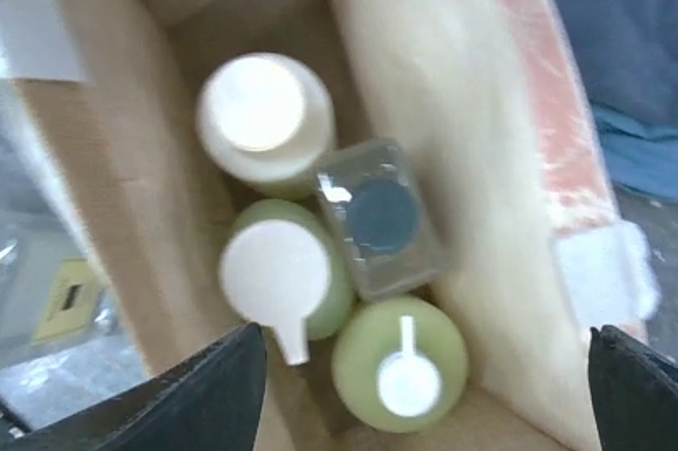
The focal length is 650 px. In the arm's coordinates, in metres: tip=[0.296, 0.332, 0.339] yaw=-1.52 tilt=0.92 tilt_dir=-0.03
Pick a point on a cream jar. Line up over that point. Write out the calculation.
Cream jar: pixel (257, 115)
Going straight down, the gripper lands at: (387, 316)
Error right in the image ~ -0.063 m
Error up in the image ~ 0.098 m
Image right, in the arm's axes = (cos(yaw), sin(yaw)) = (cos(-1.52), sin(-1.52)) = (0.051, -0.999)
Image up, in the arm's axes = (-sin(yaw), cos(yaw)) = (0.999, 0.051)
Move = error right * image right + error up * image up = -0.063 * (0.051, -0.999) + 0.098 * (0.999, 0.051) = (0.095, 0.068) m
New position = tip + move = (0.296, 0.332) + (0.095, 0.068) = (0.391, 0.400) m
Length of the move = sqrt(0.095**2 + 0.068**2) = 0.117 m
Lined up already (within 0.02 m)? 0.117 >= 0.02, so no
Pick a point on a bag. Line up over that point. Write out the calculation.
Bag: pixel (450, 138)
Going straight down, the gripper lands at: (387, 316)
Error right in the image ~ 0.034 m
Error up in the image ~ 0.093 m
Image right, in the arm's axes = (cos(yaw), sin(yaw)) = (cos(-1.52), sin(-1.52)) = (0.051, -0.999)
Image up, in the arm's axes = (-sin(yaw), cos(yaw)) = (0.999, 0.051)
Move = error right * image right + error up * image up = 0.034 * (0.051, -0.999) + 0.093 * (0.999, 0.051) = (0.095, -0.029) m
New position = tip + move = (0.296, 0.332) + (0.095, -0.029) = (0.391, 0.303) m
Length of the move = sqrt(0.095**2 + (-0.029)**2) = 0.099 m
Lined up already (within 0.02 m)? 0.099 >= 0.02, so no
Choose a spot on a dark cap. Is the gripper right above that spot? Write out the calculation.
Dark cap: pixel (380, 219)
Going straight down, the gripper lands at: (387, 316)
Error right in the image ~ -0.005 m
Error up in the image ~ 0.045 m
Image right, in the arm's axes = (cos(yaw), sin(yaw)) = (cos(-1.52), sin(-1.52)) = (0.051, -0.999)
Image up, in the arm's axes = (-sin(yaw), cos(yaw)) = (0.999, 0.051)
Move = error right * image right + error up * image up = -0.005 * (0.051, -0.999) + 0.045 * (0.999, 0.051) = (0.045, 0.007) m
New position = tip + move = (0.296, 0.332) + (0.045, 0.007) = (0.341, 0.339) m
Length of the move = sqrt(0.045**2 + 0.007**2) = 0.046 m
Lined up (within 0.02 m)? 0.046 >= 0.02, so no
